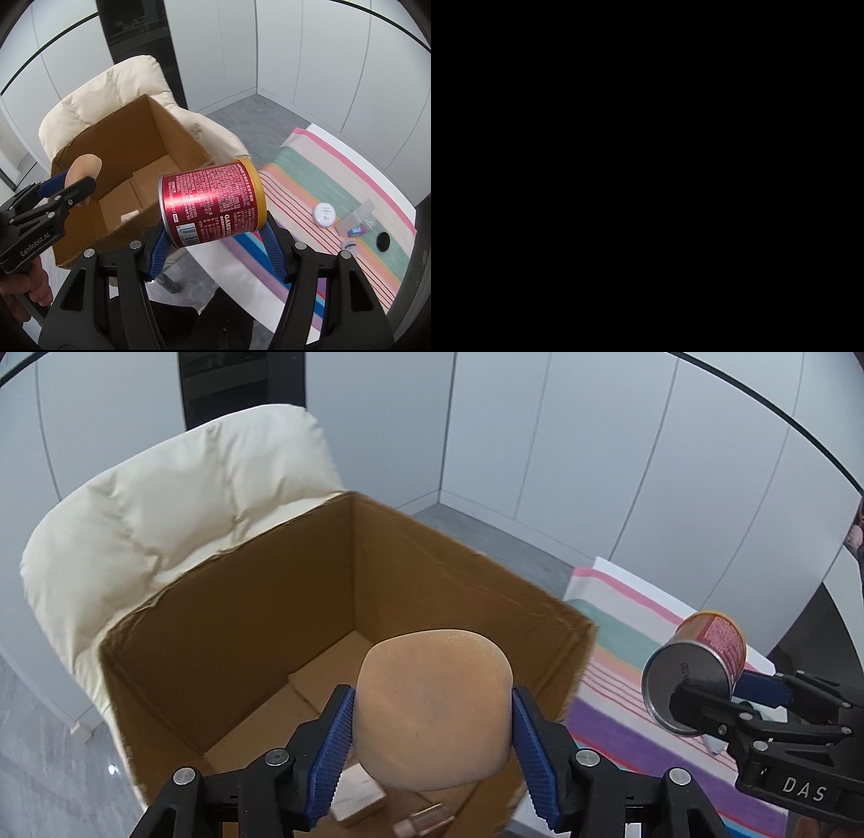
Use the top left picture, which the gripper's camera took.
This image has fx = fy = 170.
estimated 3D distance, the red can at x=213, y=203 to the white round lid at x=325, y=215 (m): 0.317
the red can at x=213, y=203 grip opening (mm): 60
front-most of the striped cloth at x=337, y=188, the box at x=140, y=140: striped cloth
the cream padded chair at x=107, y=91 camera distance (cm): 43.4
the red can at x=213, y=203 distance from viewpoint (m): 0.091
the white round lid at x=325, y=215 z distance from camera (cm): 29.0
